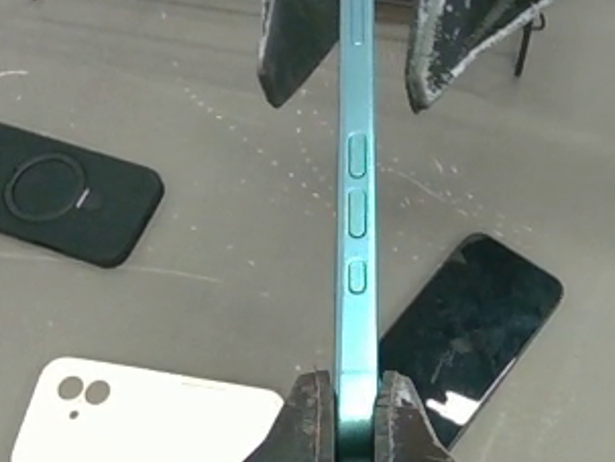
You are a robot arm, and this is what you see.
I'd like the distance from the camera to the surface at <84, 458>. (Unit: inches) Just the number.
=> 18.1
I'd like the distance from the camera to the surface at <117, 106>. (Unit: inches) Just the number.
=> 23.3
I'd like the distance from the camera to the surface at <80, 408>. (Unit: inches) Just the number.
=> 18.8
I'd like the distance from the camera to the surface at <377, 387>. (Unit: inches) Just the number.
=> 5.2
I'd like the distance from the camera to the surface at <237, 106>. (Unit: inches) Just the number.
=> 22.9
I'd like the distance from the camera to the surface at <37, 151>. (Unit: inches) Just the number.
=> 22.2
